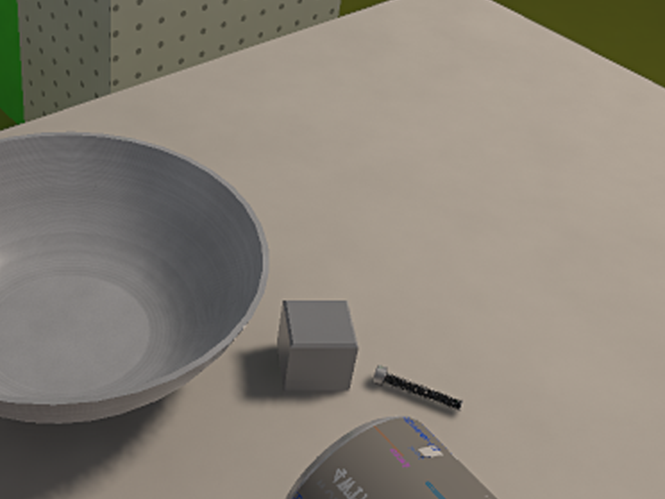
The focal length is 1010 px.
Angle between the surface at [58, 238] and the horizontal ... 39 degrees
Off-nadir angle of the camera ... 51 degrees
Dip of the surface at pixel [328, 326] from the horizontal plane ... 0 degrees
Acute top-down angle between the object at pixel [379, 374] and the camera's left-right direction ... 20 degrees
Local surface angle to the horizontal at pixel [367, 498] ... 29 degrees
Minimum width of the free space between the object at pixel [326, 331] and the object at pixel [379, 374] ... 1.1 cm
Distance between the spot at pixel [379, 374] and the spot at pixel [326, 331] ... 3.7 cm
